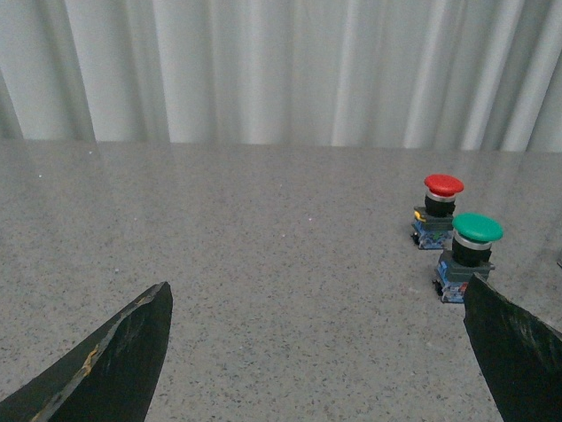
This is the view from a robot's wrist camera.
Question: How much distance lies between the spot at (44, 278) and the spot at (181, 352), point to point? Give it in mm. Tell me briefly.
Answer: My estimate is 173 millimeters.

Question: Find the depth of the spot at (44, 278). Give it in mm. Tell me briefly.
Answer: About 336 millimeters.

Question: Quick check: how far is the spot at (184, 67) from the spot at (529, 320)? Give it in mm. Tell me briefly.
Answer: About 670 millimeters apart.

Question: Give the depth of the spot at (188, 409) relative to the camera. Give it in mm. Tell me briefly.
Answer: Looks like 225 millimeters.

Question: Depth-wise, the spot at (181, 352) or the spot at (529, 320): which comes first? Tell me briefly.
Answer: Closer: the spot at (529, 320)

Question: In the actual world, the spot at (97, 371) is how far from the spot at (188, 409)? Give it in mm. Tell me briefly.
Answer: Roughly 189 millimeters.

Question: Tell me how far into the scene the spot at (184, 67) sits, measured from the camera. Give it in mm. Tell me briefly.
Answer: Estimated at 641 millimeters.

